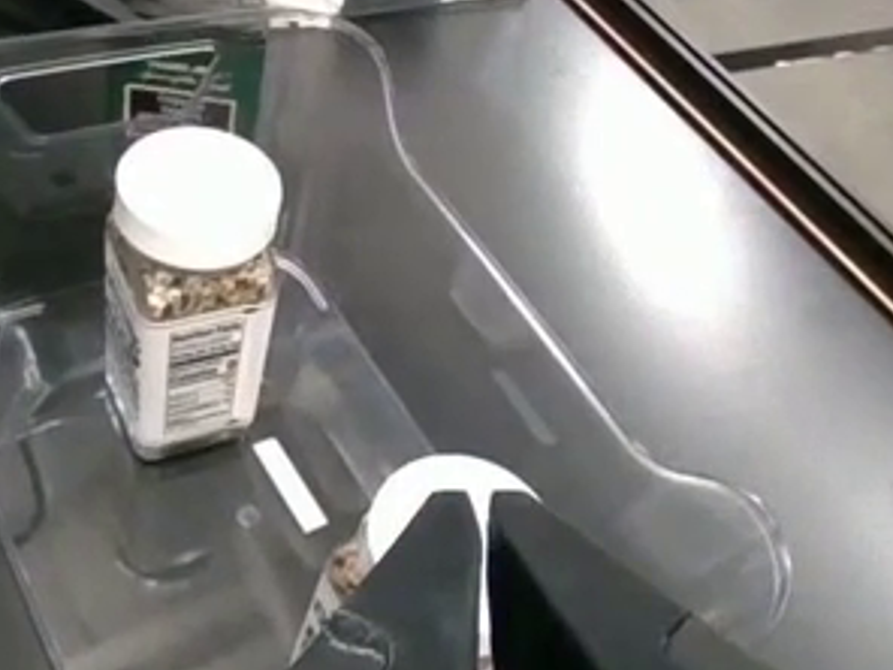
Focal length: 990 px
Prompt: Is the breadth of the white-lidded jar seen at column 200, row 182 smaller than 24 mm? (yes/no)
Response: No.

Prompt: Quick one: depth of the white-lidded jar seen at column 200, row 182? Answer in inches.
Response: 10.7 in.

